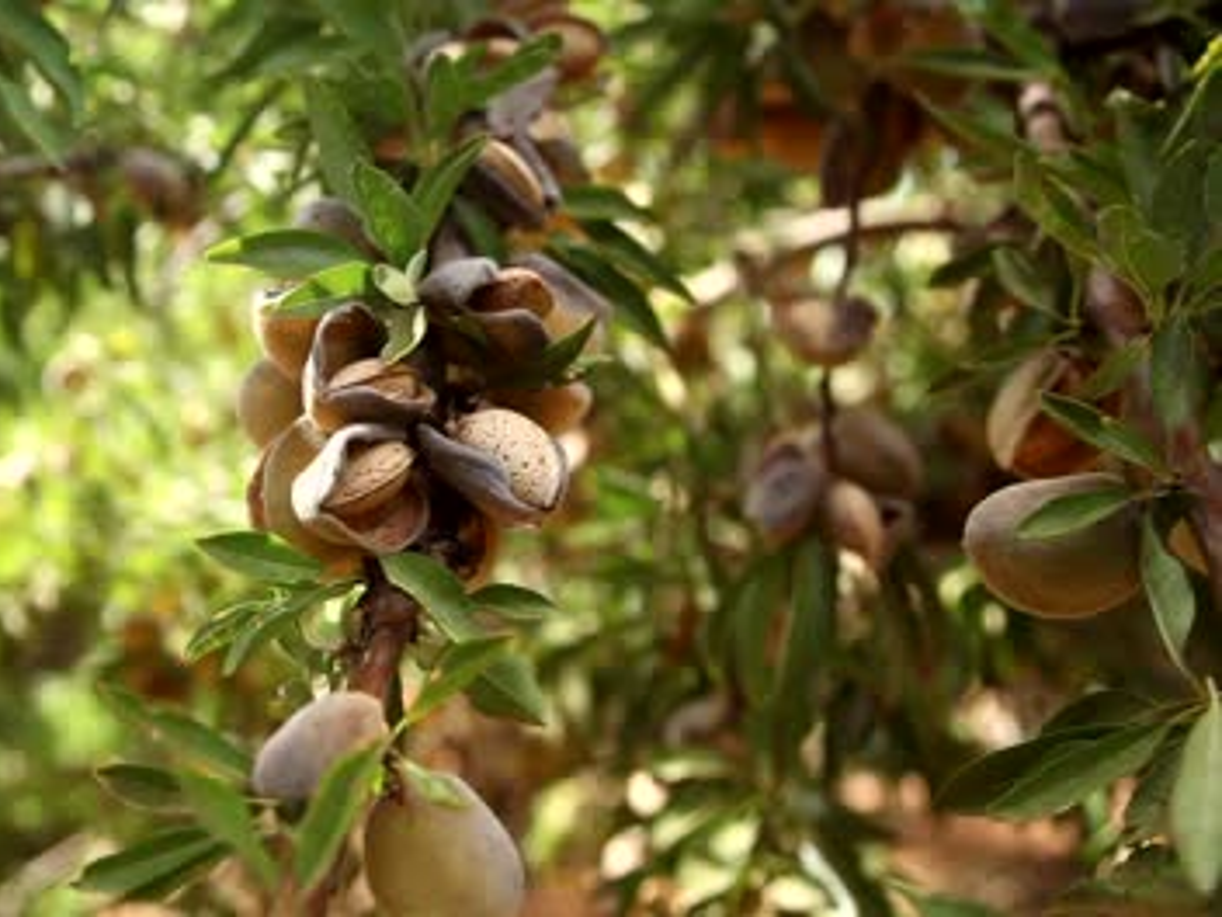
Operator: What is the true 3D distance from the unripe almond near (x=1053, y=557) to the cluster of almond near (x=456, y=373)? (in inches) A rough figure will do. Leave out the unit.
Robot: 5
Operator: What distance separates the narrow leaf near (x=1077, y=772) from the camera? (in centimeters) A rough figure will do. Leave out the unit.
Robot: 67
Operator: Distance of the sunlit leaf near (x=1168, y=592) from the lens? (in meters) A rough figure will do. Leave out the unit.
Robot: 0.66
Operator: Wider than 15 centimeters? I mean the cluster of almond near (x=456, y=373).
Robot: No.
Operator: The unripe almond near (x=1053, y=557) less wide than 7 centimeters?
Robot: Yes.
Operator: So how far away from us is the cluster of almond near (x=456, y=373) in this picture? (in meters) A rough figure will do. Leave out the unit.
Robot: 0.71
